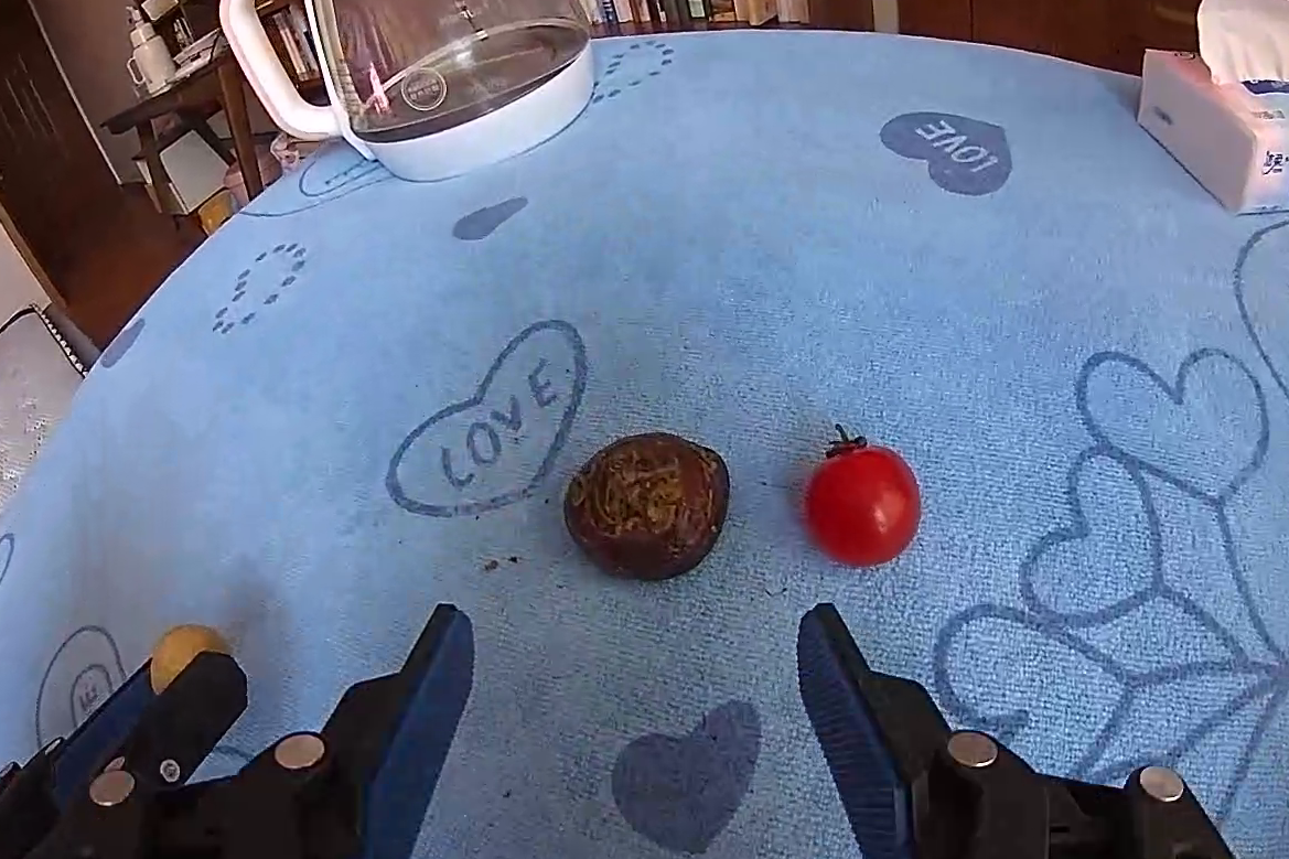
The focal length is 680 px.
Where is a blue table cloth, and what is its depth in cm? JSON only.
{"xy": [747, 255], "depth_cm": 24.0}
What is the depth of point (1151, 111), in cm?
24.0
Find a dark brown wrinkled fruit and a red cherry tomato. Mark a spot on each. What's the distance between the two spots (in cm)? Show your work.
Dark brown wrinkled fruit: pixel (647, 503), depth ≈ 16.2 cm
Red cherry tomato: pixel (862, 503), depth ≈ 15.0 cm
Offset across the image ≈ 4.9 cm
Depth offset = 16.2 - 15.0 = 1.2 cm
Straight-line distance = sqrt(offset across the image^2 + depth offset^2) = sqrt(4.9^2 + 1.2^2) = 5.0 cm
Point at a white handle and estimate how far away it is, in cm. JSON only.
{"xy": [247, 34], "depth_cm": 29.6}
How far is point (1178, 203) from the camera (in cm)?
21.1
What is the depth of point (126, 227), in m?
2.79
